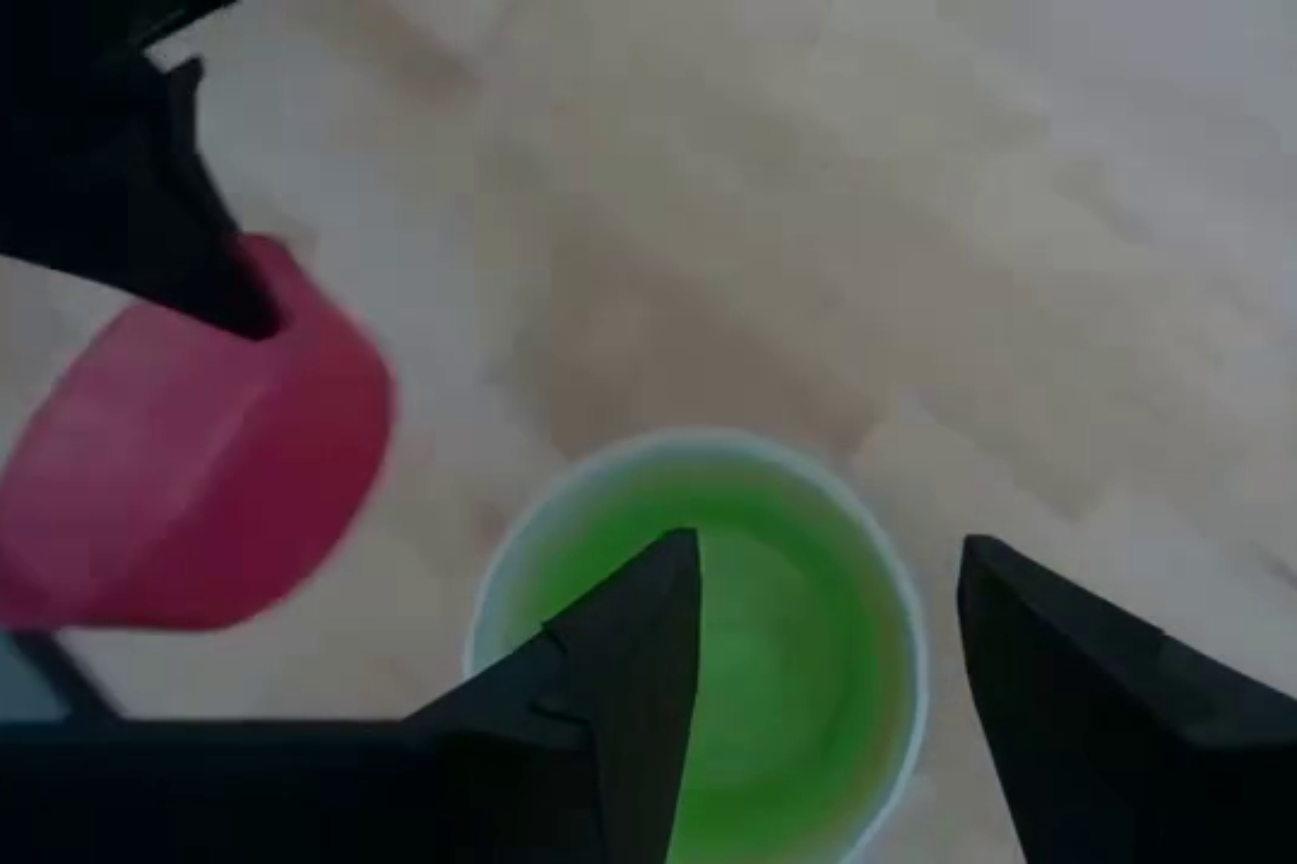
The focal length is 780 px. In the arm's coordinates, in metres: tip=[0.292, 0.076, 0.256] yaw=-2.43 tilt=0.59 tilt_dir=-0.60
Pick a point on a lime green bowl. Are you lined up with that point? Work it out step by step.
Lime green bowl: pixel (836, 708)
Going straight down, the gripper lands at: (860, 586)
Gap right in the image: about -0.010 m
Gap up in the image: about -0.043 m
Image right, in the arm's axes = (cos(yaw), sin(yaw)) = (cos(-2.43), sin(-2.43)) = (-0.757, -0.653)
Image up, in the arm's axes = (-sin(yaw), cos(yaw)) = (0.653, -0.757)
Move = gap right * image right + gap up * image up = -0.010 * (-0.757, -0.653) + (-0.043) * (0.653, -0.757) = (-0.021, 0.039) m
New position = tip + move = (0.292, 0.076) + (-0.021, 0.039) = (0.271, 0.115) m
Distance to move = sqrt((-0.021)^2 + 0.039^2) = 0.044 m
Lined up (within 0.02 m)? 0.044 >= 0.02, so no
